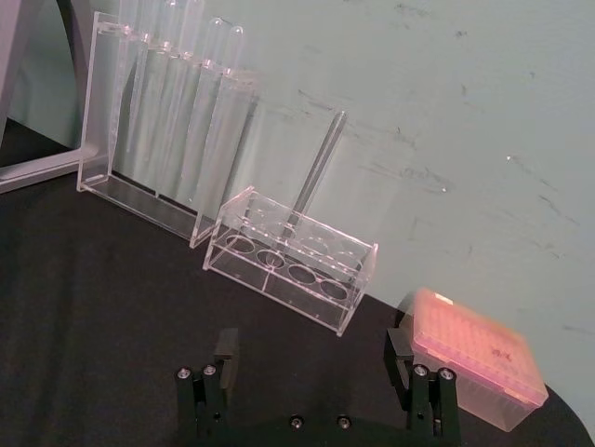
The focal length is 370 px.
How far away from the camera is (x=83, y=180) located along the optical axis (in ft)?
1.348

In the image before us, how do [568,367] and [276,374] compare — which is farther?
[568,367]

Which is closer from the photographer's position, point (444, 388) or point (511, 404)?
point (444, 388)

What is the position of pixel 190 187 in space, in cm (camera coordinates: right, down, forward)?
(-13.1, -4.5, 45.9)

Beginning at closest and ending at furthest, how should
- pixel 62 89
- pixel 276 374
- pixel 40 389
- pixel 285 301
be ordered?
pixel 40 389
pixel 276 374
pixel 285 301
pixel 62 89

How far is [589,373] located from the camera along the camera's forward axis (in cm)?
39.5

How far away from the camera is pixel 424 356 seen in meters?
0.321

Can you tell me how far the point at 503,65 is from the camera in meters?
0.317

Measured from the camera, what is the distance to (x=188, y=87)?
16.09 inches

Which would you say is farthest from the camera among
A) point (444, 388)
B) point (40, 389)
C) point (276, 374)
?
point (276, 374)

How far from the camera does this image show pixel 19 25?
1.019ft

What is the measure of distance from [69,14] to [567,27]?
0.448 m

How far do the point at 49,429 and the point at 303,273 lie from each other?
0.264 meters

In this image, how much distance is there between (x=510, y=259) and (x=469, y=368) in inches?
5.08

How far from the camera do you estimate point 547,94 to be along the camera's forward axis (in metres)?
0.315

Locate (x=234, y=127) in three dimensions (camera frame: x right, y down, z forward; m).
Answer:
(-0.066, -0.106, 0.402)

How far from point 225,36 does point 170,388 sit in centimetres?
29.5

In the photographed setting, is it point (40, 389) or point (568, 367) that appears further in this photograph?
point (568, 367)

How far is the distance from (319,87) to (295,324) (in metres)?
0.236

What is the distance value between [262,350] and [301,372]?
0.037 metres

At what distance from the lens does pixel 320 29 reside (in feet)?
1.147

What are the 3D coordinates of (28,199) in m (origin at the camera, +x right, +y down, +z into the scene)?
(-0.269, -0.024, 0.366)

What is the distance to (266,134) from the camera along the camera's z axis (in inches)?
15.95
